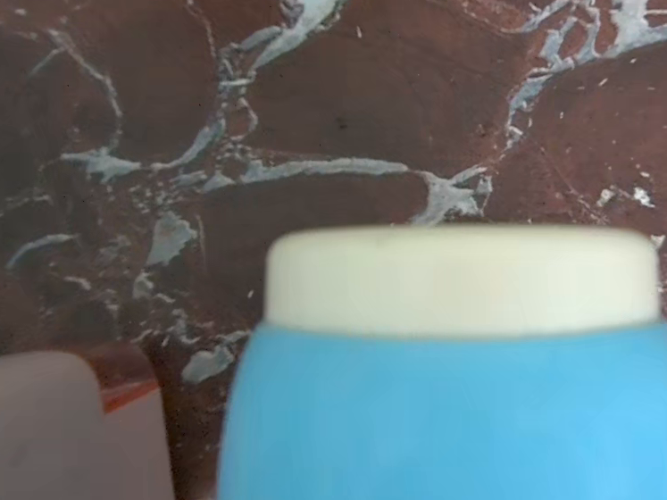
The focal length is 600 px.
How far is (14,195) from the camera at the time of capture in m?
0.18

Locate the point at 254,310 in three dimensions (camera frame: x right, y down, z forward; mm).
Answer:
(-18, 14, 165)

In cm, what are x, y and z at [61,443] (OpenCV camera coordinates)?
(-4.5, 3.1, 12.0)

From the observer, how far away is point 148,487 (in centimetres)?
14.9

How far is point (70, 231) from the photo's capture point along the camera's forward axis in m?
0.17

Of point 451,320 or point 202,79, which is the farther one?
point 202,79

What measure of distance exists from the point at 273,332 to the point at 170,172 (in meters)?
0.11

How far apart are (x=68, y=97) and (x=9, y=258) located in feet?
0.14

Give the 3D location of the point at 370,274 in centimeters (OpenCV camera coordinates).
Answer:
(0.4, 0.2, 5.9)

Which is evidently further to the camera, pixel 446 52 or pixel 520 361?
pixel 446 52

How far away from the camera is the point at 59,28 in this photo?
17.5cm

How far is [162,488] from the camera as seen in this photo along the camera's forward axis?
157 mm

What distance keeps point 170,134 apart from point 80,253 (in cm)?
3.6

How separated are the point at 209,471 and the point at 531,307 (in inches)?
5.15

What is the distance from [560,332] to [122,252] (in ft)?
0.45

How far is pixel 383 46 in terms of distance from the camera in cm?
16.1

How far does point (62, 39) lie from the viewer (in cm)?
17.5

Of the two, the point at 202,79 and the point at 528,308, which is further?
the point at 202,79

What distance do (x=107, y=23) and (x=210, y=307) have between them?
0.08 metres

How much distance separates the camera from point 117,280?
0.17m

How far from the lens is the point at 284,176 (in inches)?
6.49
